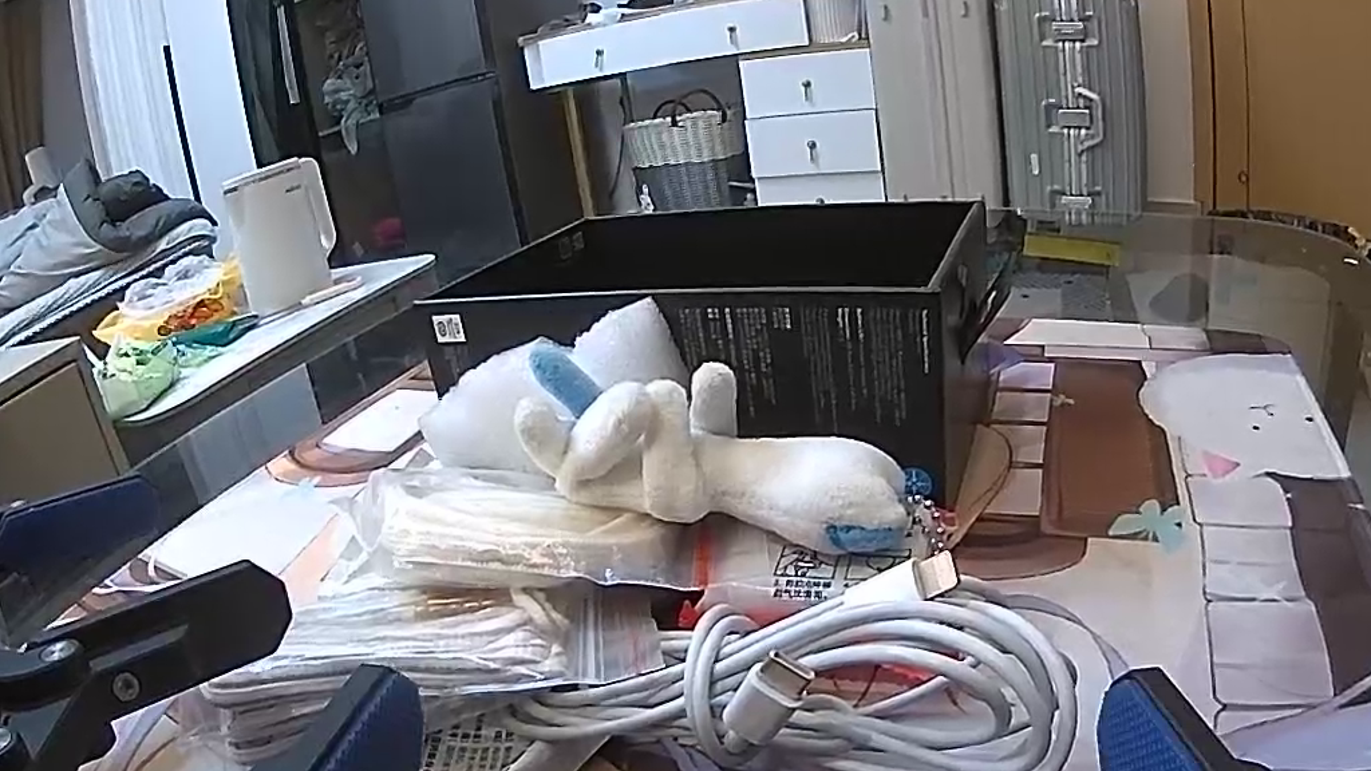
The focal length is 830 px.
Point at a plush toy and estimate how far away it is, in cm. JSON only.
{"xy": [667, 454], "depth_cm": 18.7}
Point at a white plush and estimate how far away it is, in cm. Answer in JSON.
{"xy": [629, 346], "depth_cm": 21.3}
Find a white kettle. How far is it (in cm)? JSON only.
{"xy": [280, 206], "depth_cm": 104.1}
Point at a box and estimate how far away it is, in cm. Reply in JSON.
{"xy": [845, 315], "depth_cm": 20.1}
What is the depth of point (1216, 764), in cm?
7.8
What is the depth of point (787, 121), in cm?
197.6
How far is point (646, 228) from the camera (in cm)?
33.5
